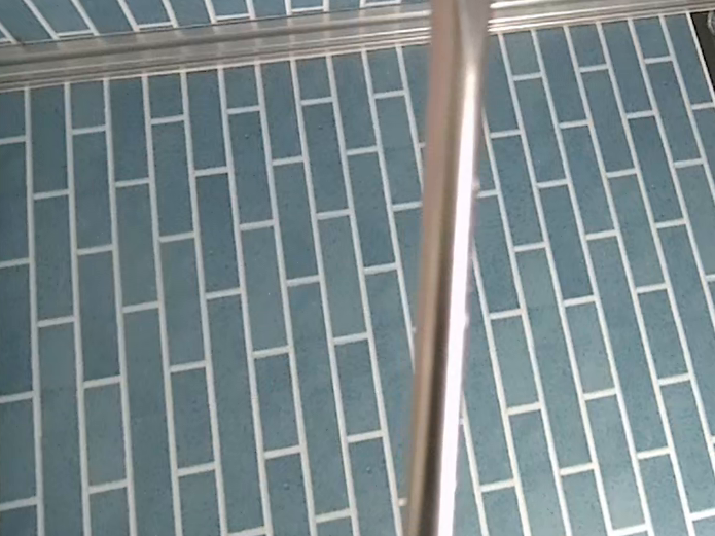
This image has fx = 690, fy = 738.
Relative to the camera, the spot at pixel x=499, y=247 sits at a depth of 74.0 cm.
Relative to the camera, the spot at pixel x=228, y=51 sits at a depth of 76.1 cm.
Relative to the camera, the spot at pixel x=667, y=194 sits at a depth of 75.4 cm.
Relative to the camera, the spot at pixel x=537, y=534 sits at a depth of 68.9 cm.
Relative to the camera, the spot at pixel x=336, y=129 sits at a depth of 76.2 cm.
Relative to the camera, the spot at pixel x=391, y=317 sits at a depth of 72.5 cm.
